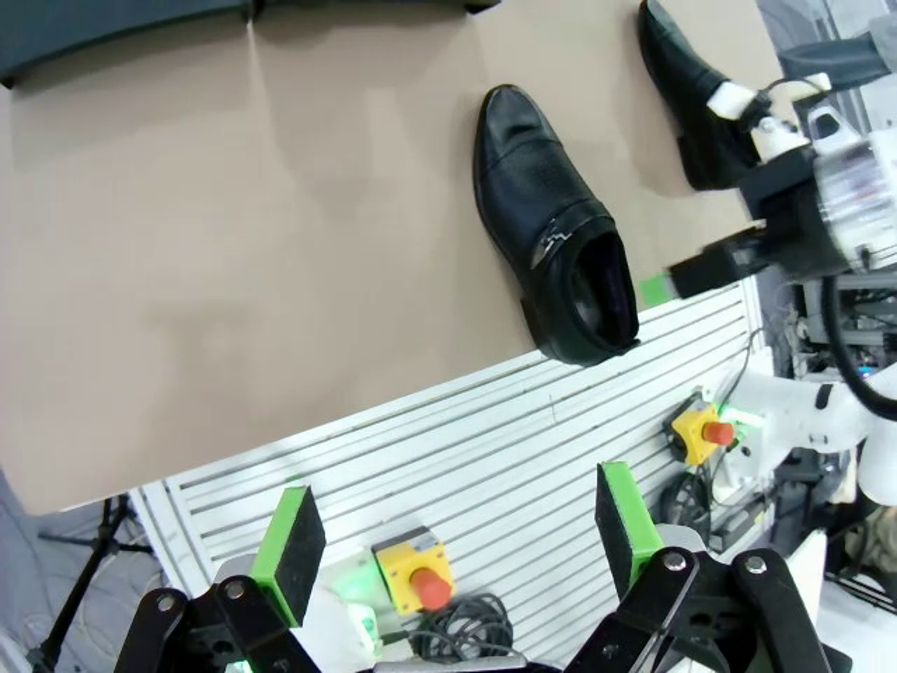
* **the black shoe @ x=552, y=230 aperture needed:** 0.099 m.
